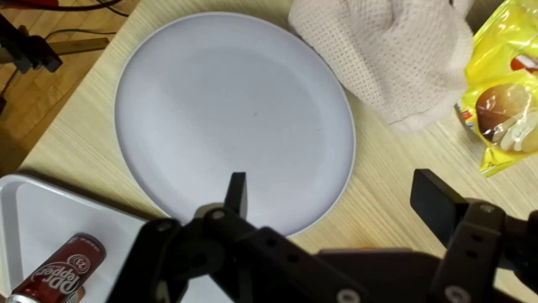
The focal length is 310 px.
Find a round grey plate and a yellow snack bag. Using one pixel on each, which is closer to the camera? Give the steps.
Round grey plate: pixel (235, 105), depth ≈ 32.1 cm
Yellow snack bag: pixel (504, 101), depth ≈ 25.3 cm
Depths: 25.3 < 32.1
Answer: yellow snack bag
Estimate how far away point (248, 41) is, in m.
0.29
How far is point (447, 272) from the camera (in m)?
0.08
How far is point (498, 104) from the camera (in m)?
0.26
